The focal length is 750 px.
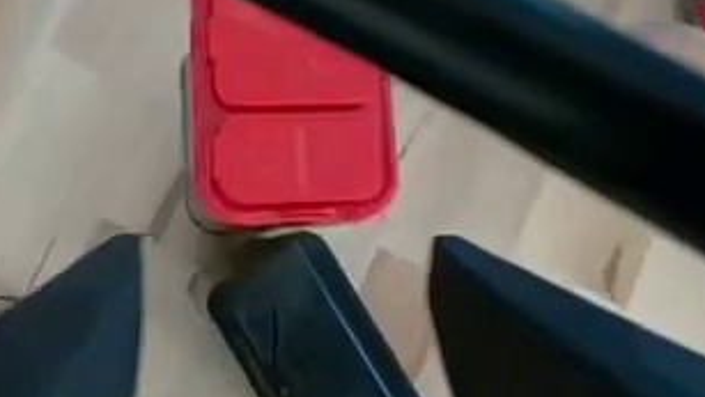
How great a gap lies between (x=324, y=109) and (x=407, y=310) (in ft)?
0.350

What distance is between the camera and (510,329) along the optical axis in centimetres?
8.6

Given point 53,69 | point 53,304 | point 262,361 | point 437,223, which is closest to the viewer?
point 53,304

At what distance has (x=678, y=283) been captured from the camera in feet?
0.945

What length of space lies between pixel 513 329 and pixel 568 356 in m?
0.010

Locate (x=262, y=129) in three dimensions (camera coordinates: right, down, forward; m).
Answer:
(-0.021, -0.016, 0.171)

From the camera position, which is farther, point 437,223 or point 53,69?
point 437,223

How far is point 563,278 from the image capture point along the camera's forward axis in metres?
0.278

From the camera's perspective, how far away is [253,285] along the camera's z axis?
16.7cm

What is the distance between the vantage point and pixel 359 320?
175mm

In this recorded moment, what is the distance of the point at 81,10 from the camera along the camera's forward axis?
9.48 inches

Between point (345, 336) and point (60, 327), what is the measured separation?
0.105 m

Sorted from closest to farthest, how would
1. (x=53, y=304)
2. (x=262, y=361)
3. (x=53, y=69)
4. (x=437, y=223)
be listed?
(x=53, y=304) < (x=262, y=361) < (x=53, y=69) < (x=437, y=223)

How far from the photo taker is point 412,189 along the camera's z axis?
10.48 inches

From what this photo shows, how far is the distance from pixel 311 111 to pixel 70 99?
0.106m

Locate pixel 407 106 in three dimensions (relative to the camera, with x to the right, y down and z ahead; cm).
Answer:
(1.8, -3.3, 26.9)

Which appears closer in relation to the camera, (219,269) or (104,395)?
(104,395)

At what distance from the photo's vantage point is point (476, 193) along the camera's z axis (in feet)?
0.892

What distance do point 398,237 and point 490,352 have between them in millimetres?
173

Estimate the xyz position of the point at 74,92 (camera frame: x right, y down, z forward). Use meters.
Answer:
(-0.094, -0.035, 0.238)

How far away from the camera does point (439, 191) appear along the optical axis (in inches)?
10.58

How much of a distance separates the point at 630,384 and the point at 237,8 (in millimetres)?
129

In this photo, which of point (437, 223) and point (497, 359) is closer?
point (497, 359)
